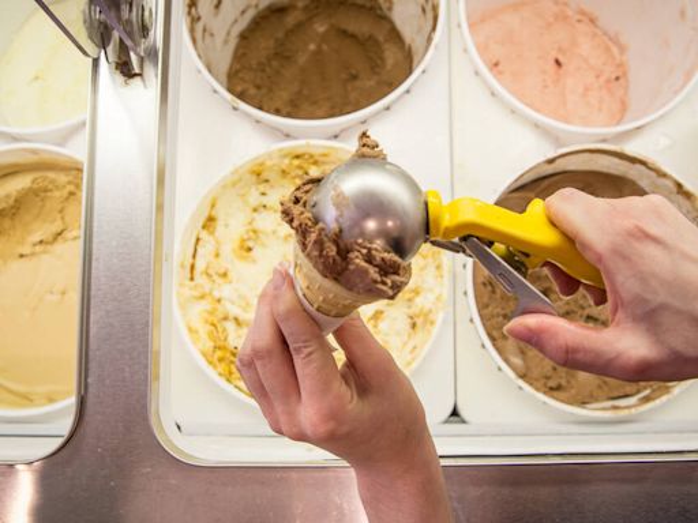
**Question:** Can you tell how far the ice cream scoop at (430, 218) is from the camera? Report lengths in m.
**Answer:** Around 0.421 m.

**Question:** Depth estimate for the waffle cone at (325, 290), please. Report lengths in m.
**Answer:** Looks like 0.423 m.

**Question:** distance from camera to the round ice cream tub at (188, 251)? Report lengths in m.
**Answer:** It's 0.635 m away.

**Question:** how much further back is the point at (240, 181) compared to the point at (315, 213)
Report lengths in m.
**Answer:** Around 0.254 m deeper.

